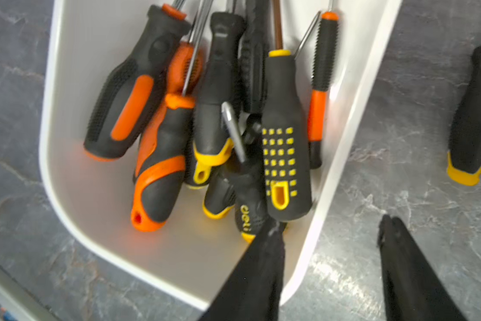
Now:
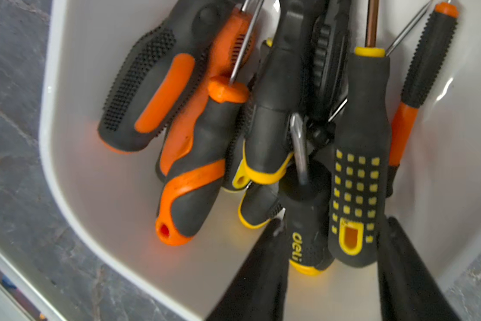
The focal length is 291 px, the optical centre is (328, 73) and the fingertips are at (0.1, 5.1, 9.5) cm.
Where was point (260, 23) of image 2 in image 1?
[203, 50]
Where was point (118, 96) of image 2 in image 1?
[97, 113]
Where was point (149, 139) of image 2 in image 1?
[125, 148]
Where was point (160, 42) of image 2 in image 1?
[126, 69]
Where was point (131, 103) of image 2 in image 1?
[107, 116]
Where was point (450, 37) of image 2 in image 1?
[336, 35]
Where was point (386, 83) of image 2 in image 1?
[294, 75]
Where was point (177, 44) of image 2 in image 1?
[139, 68]
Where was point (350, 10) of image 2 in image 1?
[264, 29]
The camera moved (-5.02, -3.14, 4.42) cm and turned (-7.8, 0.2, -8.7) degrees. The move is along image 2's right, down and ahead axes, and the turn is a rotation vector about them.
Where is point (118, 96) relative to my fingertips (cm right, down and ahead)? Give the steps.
Same point in image 1: (97, 113)
Lens distortion: small
Without the rotation = (97, 113) rotated by (7.8, -0.2, 8.7) degrees = (95, 38)
Parallax in y = 38 - 96 = -58 px
Pixels from centre = 38 - 73 = -35 px
Depth = (focal length * move down - pixels from centre * move ahead) / parallax = (291 * (-3.14) - (-35) * 4.42) / (-58) = (-913.74 - (-154.7)) / (-58) = -759.04 / (-58) = 13.1 cm
Right of the camera = (x - centre x) * depth / focal length = (118 - 328) * 13.1 / 291 = -9.5 cm
Down from the camera = (y - centre y) * depth / focal length = (96 - 73) * 13.1 / 291 = 1.0 cm
Offset = (right, down, depth) - fingertips = (-9.5, 1.0, 13.1) - (0.1, 5.1, 9.5) = (-9.6, -4.1, 3.6) cm
Between the fingers? no
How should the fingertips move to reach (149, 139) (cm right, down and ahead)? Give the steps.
Same point in image 1: (125, 148)
Lens distortion: small
Without the rotation = (125, 148) rotated by (7.8, -0.2, 8.7) degrees = (121, 76)
Parallax in y = 76 - 139 = -63 px
Pixels from centre = 76 - 73 = 3 px
Depth = (focal length * move down - pixels from centre * move ahead) / parallax = (291 * (-3.14) - 3 * 4.42) / (-63) = (-913.74 - 13.26) / (-63) = -927 / (-63) = 14.7 cm
Right of the camera: about -9.1 cm
Down from the camera: about 3.1 cm
Offset = (right, down, depth) - fingertips = (-9.1, 3.1, 14.7) - (0.1, 5.1, 9.5) = (-9.2, -2.0, 5.2) cm
Between the fingers? no
